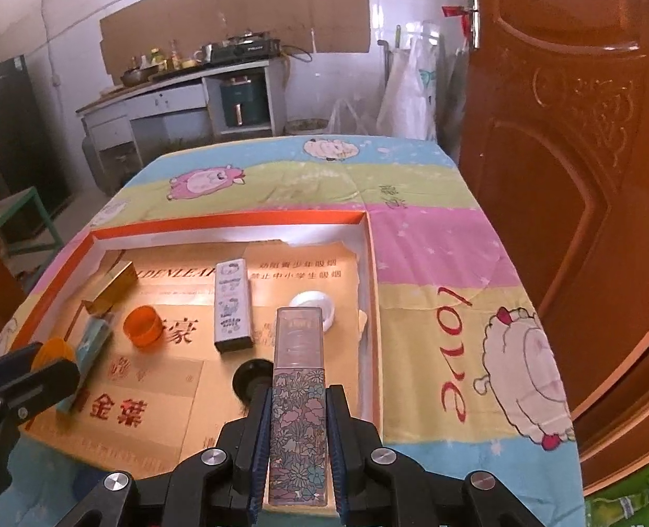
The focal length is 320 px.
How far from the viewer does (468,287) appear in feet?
0.827

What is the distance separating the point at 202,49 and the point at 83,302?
2.039m

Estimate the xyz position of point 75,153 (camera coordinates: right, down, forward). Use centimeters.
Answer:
(-203.1, -102.1, 200.3)

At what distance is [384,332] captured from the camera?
0.218 meters

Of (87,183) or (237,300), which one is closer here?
(237,300)

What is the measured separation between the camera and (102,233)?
0.296 meters

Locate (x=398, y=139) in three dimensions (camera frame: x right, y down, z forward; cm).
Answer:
(13.3, -22.5, 54.1)

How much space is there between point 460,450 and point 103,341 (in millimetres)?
264

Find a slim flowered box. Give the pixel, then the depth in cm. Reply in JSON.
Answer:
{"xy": [298, 408], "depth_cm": 10.5}

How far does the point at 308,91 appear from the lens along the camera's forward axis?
5.836ft

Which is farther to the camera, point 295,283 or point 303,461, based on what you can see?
point 295,283

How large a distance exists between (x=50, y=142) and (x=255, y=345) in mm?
2987

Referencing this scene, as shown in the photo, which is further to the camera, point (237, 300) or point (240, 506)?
point (237, 300)

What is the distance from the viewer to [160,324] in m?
0.215

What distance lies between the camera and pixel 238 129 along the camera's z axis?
1606 mm

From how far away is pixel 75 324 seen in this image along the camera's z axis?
22.3 cm

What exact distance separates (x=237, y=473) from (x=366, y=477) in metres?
0.034

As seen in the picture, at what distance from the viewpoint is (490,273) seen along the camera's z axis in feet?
0.871
